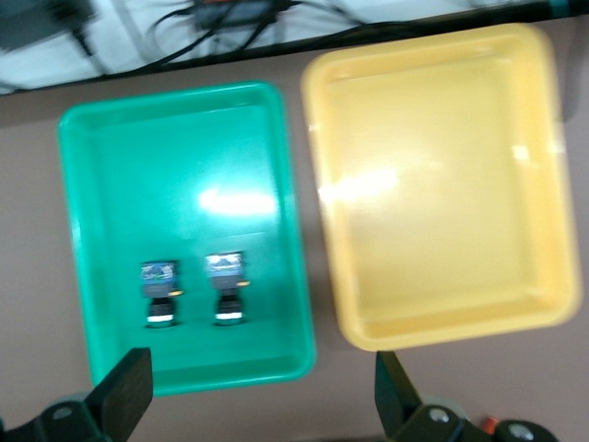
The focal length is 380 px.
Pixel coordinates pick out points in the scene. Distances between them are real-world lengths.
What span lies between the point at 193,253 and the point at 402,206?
24.9cm

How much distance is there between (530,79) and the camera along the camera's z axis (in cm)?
42.0

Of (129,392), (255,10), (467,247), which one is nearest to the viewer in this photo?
(129,392)

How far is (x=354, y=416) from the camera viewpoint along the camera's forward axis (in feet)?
1.476

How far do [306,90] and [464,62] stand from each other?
19.0cm

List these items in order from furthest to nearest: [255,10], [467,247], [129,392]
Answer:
[467,247], [255,10], [129,392]

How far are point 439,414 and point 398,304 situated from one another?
14.07 inches

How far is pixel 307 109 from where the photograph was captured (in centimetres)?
44.2

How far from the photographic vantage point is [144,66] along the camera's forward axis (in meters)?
0.440

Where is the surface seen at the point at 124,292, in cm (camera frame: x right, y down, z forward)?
(-20.1, 8.5, 44.9)

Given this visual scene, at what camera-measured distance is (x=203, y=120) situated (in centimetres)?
44.5

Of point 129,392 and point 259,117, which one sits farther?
point 259,117

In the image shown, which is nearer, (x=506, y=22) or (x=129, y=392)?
(x=129, y=392)

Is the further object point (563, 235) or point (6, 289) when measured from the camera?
point (6, 289)

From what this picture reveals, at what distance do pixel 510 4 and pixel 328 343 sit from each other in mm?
446

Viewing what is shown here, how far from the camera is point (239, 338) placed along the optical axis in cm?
44.9

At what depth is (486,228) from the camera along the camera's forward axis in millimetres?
446

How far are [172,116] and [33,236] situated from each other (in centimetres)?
21.7

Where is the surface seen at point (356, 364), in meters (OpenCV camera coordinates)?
(0.073, 0.169, 0.449)

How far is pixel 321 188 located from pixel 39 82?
1.147 ft

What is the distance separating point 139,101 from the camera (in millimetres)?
420

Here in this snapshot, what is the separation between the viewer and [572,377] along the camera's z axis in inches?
17.69

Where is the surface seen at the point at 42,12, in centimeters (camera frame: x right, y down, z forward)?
(-24.6, -20.4, 36.9)
